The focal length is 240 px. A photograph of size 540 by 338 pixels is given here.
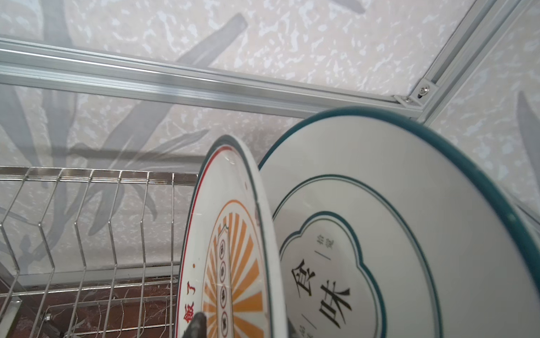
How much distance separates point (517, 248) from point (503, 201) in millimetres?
12

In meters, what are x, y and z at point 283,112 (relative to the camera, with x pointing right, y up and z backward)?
(0.014, 0.063, -0.302)

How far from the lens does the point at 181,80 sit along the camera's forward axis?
9.65 inches

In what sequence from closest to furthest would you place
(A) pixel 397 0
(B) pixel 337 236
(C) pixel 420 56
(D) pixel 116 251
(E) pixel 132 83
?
(B) pixel 337 236
(E) pixel 132 83
(A) pixel 397 0
(C) pixel 420 56
(D) pixel 116 251

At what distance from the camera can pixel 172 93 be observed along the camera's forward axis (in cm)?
24.7

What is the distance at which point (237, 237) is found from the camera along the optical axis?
129 millimetres

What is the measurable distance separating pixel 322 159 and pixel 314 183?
0.055 feet

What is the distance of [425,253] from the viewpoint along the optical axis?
10.4 cm

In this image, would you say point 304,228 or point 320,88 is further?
point 320,88

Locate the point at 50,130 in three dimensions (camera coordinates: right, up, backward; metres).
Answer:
(-0.270, 0.045, -0.263)

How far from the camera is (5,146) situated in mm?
257

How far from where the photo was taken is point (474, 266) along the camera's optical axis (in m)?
0.08

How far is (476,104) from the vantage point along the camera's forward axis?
1.106 ft

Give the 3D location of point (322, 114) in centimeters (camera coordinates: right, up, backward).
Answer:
(3.0, 2.9, -14.8)

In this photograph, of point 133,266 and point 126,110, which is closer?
point 126,110

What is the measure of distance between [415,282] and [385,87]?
31.2 cm

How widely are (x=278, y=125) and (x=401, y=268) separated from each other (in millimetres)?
267

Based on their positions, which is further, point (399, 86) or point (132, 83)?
point (399, 86)

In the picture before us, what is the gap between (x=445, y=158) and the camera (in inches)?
3.56

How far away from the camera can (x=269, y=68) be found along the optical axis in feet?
0.99

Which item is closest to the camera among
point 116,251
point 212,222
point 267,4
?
point 212,222

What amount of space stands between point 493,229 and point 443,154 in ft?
0.08

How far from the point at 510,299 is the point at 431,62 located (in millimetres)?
356
